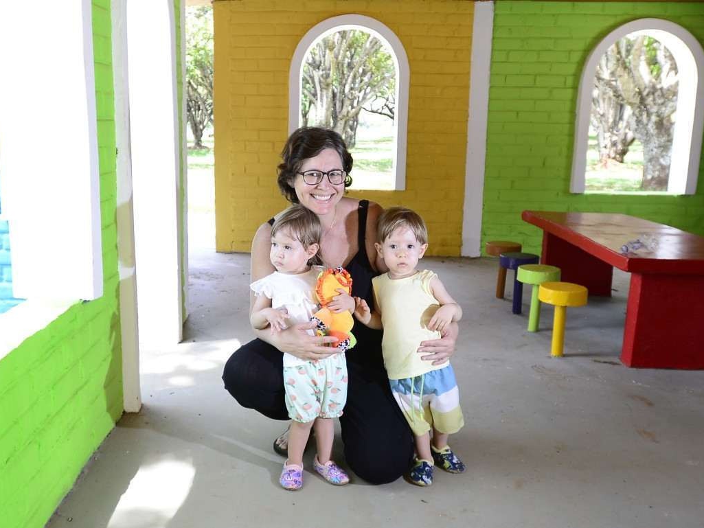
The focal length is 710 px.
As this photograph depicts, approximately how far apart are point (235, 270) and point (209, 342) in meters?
2.50

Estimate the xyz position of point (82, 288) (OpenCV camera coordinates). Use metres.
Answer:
(-1.10, 0.10, 2.85)

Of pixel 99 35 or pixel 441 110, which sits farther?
pixel 441 110

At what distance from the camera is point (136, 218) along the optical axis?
4.72 metres

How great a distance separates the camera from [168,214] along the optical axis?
15.4 ft

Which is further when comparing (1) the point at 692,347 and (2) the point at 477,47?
(2) the point at 477,47

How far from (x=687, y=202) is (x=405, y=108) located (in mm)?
3455

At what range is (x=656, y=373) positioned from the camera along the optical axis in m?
4.45

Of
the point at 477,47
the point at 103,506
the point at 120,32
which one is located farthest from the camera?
the point at 477,47

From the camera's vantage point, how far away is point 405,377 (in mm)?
2891

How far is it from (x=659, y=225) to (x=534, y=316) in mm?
1542

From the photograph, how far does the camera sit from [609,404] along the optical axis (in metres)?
3.93

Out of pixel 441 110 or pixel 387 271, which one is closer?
pixel 387 271

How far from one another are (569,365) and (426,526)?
7.33 feet

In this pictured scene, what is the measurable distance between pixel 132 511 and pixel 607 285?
5.06 metres

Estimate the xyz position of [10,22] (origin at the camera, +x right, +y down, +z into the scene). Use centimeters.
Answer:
(-127, -90, 259)

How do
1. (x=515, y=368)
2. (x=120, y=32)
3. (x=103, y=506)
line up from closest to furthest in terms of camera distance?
(x=103, y=506), (x=120, y=32), (x=515, y=368)

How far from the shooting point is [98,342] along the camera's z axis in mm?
3116

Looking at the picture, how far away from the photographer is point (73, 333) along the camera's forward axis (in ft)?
9.07

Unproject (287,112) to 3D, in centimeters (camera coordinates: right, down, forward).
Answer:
(-72, -170, 791)

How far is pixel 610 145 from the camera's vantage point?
19.3 meters

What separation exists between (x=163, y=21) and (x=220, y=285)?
271cm

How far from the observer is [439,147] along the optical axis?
26.5 feet
